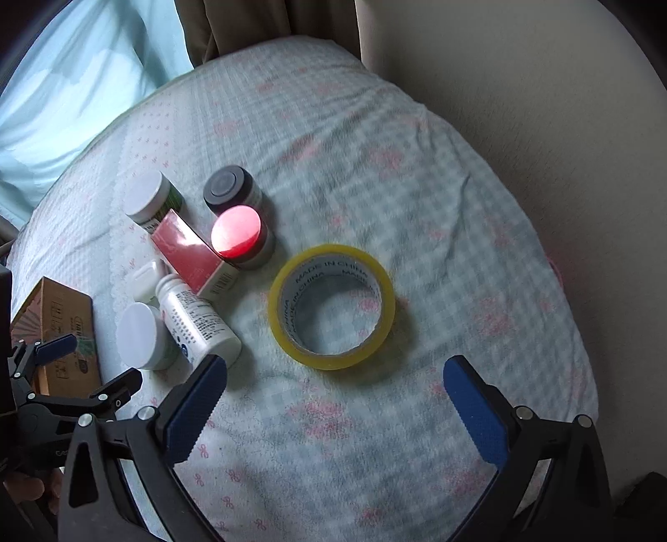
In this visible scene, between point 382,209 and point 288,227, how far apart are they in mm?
96

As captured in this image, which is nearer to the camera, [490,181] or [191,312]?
[191,312]

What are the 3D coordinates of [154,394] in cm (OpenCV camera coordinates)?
(-20.0, 12.1, 21.3)

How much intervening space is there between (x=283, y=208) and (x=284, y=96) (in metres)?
0.23

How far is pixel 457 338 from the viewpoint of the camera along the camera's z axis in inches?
8.05

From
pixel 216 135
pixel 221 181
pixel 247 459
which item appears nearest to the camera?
pixel 247 459

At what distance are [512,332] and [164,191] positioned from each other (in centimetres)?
40.3

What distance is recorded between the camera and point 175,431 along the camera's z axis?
0.06 m

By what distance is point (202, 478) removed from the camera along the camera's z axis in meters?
0.18

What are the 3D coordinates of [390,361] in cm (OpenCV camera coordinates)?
(4.8, 6.3, 20.4)

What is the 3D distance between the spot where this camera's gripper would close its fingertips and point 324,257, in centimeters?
9.3

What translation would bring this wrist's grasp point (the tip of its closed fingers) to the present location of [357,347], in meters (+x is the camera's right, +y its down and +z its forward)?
(0.016, 0.008, 0.049)

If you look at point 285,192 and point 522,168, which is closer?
point 285,192

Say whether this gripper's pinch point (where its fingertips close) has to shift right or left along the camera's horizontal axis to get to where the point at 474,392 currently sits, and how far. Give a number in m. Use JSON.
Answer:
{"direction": "right", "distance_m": 0.053}

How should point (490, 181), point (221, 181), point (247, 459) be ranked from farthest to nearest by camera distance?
point (490, 181) > point (221, 181) > point (247, 459)

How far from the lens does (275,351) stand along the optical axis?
0.709 feet

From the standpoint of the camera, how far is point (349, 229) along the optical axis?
244mm

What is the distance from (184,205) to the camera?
0.907 feet

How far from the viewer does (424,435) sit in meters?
0.18

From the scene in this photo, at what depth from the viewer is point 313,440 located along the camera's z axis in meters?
0.19

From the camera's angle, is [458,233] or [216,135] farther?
[216,135]

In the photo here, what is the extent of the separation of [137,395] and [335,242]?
0.952ft

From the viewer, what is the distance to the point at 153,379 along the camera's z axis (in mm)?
218

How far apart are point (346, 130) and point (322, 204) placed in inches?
4.71

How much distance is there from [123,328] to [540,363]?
0.43 meters

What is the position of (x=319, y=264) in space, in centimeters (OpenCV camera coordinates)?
(-1.1, -1.7, 20.8)

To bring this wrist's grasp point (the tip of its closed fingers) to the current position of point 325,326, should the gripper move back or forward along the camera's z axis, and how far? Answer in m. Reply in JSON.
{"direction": "forward", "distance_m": 0.089}
